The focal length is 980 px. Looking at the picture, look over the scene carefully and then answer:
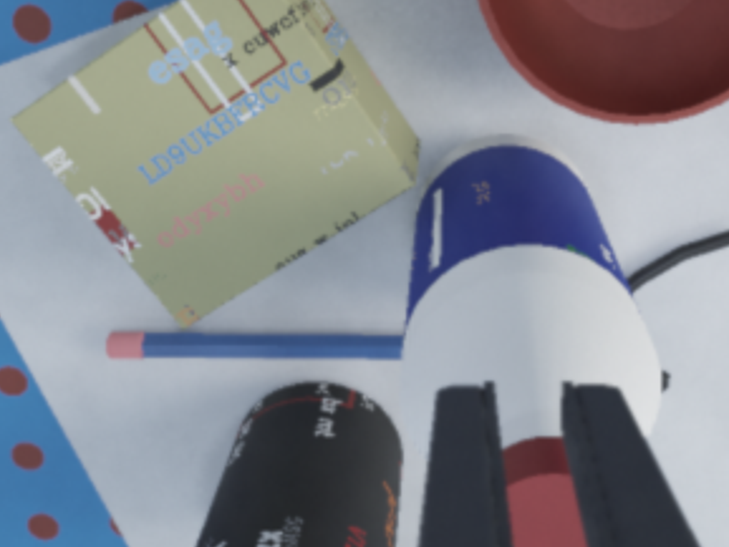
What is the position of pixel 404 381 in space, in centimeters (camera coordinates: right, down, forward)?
(1.0, 2.6, 23.6)

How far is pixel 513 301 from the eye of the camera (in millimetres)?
221

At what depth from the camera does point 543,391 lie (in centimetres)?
20.5

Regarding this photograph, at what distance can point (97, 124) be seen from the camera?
0.975ft

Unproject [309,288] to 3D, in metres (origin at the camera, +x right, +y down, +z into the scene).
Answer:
(-0.020, 0.006, 0.370)

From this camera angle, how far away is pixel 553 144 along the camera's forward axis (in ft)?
1.116

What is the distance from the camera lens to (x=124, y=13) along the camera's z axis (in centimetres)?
33.7

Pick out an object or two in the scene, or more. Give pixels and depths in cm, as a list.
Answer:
- box [225,134]: 29.5 cm
- pencil [250,346]: 37.0 cm
- bottle [523,328]: 21.5 cm

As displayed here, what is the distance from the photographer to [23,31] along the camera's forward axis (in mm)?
342

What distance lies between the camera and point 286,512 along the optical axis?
0.306m

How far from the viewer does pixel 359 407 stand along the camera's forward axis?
370mm
